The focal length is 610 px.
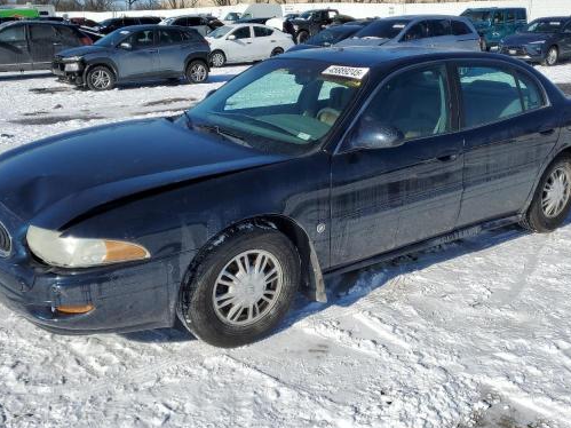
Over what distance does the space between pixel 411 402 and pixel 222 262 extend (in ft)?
3.85

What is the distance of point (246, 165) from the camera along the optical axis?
11.0 ft

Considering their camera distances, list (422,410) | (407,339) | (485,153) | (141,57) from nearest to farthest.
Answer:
(422,410), (407,339), (485,153), (141,57)

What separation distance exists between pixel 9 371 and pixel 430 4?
39.2 metres

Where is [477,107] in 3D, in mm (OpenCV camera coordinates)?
(1389, -773, 4318)

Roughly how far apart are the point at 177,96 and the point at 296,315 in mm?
10286

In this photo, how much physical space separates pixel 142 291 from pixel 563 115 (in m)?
3.73

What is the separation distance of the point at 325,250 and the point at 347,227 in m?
0.19

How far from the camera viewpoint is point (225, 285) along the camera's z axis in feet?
10.8

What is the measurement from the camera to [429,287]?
4.13 meters

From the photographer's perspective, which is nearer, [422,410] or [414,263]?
[422,410]

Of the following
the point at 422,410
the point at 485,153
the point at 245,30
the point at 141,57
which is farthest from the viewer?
the point at 245,30

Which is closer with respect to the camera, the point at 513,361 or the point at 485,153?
the point at 513,361

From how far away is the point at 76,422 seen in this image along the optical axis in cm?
282

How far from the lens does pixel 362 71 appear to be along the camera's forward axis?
3898 mm

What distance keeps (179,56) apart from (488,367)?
527 inches

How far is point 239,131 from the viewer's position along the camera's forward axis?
3.91 m

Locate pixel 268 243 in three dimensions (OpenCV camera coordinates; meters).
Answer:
(-0.09, 0.16, 3.32)

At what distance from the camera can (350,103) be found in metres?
3.73

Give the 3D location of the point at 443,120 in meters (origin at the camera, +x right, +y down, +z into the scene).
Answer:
(1.08, -0.64, 4.11)

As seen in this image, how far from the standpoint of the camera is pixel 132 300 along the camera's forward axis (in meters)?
3.00

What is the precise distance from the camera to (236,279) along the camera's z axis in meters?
3.29
